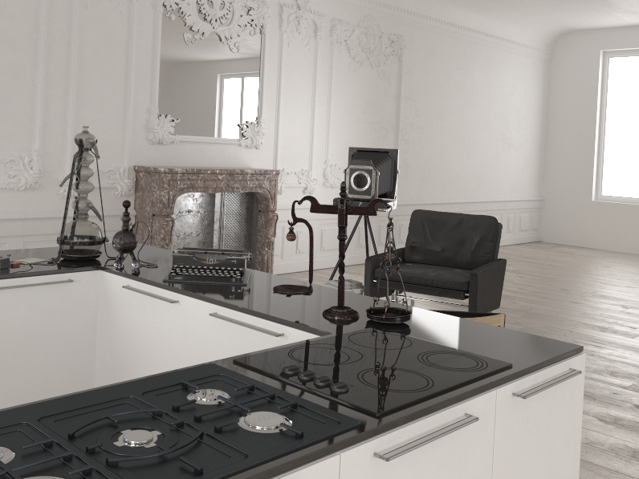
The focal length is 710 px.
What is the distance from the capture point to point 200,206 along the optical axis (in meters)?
7.53

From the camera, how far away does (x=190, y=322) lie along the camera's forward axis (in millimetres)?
2863

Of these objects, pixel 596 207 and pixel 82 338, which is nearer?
pixel 82 338

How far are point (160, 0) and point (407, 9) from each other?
13.5 ft

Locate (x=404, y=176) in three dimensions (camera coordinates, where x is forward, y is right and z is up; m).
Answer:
(9.98, 1.19, 0.89)

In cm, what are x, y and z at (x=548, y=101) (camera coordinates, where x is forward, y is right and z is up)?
(1297, 419, 253)

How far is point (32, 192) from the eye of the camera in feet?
19.8

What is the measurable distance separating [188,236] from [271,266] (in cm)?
95

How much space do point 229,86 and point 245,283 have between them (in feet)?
15.8

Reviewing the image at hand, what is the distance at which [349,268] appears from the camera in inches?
358

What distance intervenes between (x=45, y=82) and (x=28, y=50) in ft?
0.98

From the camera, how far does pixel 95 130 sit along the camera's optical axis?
251 inches

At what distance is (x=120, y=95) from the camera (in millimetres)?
6518

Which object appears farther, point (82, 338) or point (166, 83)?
point (166, 83)

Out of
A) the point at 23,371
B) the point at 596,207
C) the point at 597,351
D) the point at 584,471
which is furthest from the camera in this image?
the point at 596,207

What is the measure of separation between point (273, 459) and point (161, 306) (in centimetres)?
170

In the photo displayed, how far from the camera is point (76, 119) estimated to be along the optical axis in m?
6.22

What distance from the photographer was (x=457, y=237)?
648cm

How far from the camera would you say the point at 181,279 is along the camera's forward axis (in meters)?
3.06

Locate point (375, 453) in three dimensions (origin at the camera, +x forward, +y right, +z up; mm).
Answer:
(1580, 117, -453)

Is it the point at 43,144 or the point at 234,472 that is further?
the point at 43,144

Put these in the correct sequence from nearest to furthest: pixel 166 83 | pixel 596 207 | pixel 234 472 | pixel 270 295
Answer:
1. pixel 234 472
2. pixel 270 295
3. pixel 166 83
4. pixel 596 207

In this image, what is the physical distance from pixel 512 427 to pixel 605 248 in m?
11.4
